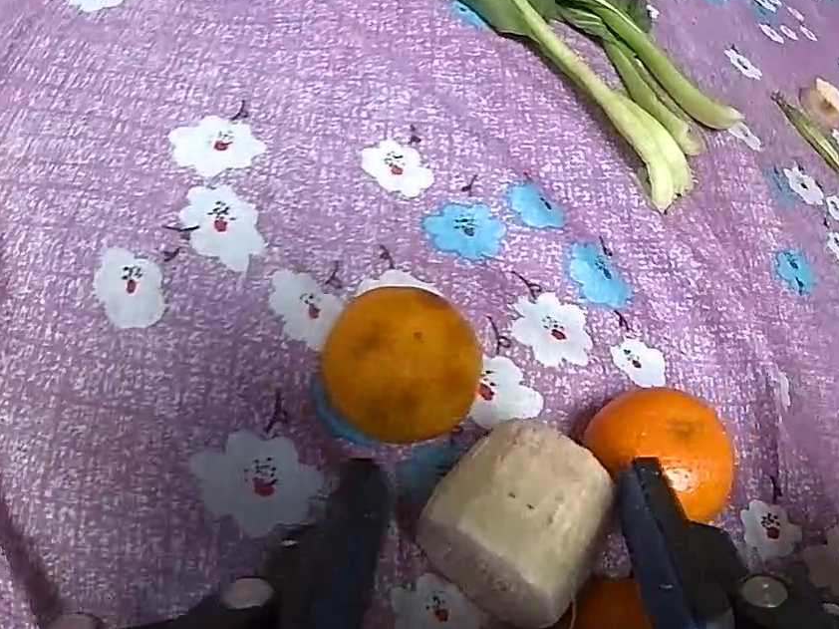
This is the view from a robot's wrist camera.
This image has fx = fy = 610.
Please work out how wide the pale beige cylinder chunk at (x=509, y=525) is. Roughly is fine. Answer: 3 centimetres
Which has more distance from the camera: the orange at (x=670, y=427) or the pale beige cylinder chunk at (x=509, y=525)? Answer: The orange
